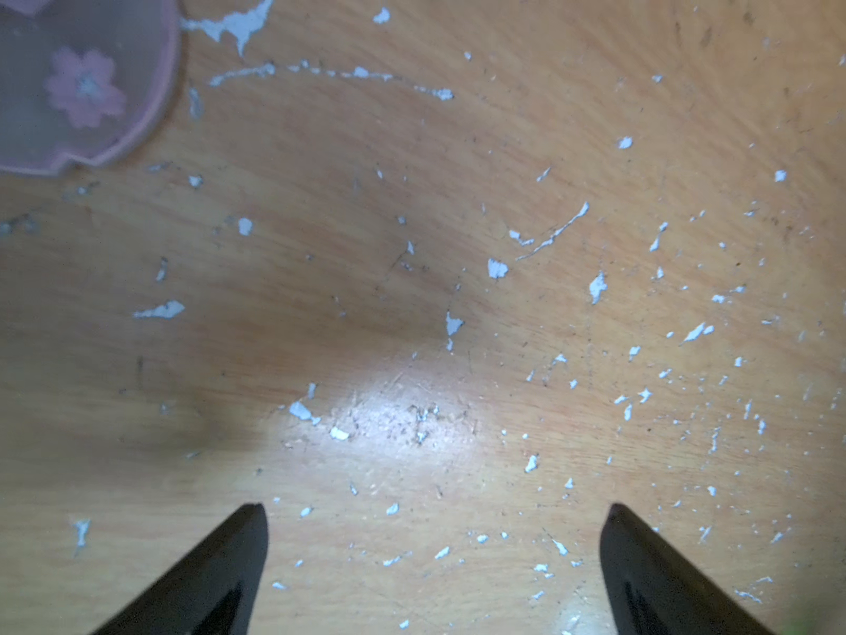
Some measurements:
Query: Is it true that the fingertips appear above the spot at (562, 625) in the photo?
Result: Yes.
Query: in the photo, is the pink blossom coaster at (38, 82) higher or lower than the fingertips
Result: Higher.
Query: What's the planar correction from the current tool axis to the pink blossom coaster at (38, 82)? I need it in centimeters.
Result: Left by 8.6 cm, up by 9.6 cm.
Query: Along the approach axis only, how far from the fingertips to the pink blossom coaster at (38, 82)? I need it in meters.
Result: 0.032 m.
